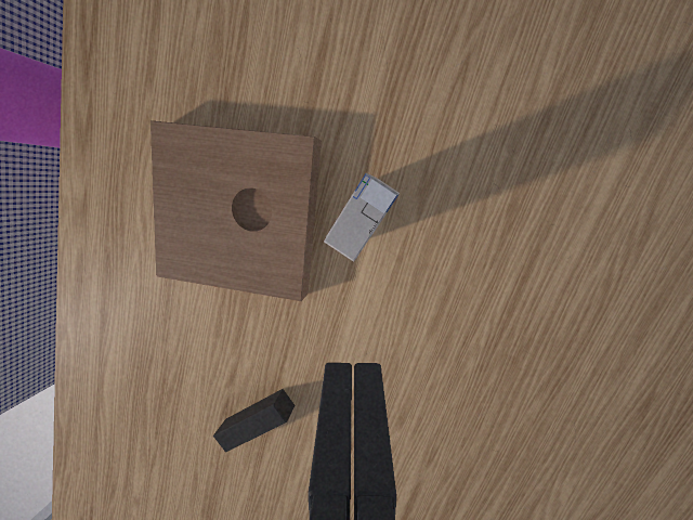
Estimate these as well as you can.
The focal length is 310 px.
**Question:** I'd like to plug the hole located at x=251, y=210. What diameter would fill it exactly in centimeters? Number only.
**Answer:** 2.9

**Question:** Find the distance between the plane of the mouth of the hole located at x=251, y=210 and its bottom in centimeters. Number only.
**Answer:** 0.6

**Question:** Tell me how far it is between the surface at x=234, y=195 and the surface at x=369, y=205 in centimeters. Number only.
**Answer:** 10.8

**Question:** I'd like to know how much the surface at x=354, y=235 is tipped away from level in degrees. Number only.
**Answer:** 0

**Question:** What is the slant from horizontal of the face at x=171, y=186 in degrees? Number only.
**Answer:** 0

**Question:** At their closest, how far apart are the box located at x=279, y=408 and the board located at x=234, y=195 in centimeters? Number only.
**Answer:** 8.4

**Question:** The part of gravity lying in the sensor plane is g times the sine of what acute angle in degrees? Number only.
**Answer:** 16

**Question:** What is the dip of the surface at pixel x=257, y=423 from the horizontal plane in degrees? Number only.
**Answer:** 0

